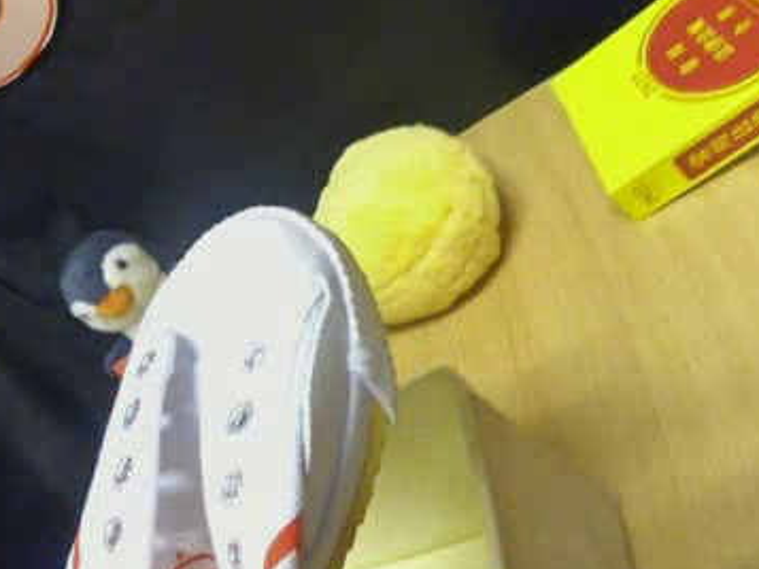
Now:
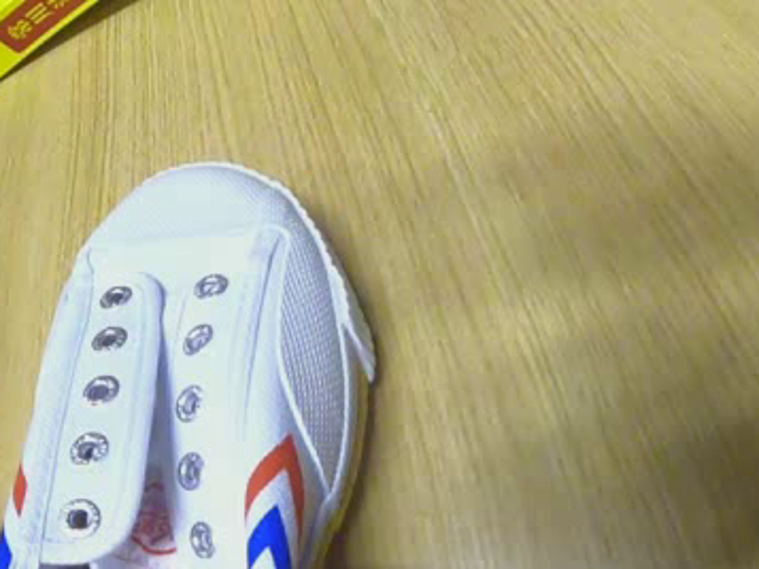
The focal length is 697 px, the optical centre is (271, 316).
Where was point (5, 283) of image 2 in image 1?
out of view
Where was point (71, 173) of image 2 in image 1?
out of view
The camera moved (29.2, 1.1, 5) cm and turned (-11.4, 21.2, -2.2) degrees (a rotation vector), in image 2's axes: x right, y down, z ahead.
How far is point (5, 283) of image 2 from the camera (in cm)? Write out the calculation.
In image 1: out of view, so can't triangulate
Depth ≈ 29.9 cm
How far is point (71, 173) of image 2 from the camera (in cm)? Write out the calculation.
In image 1: out of view, so can't triangulate
Depth ≈ 31.8 cm
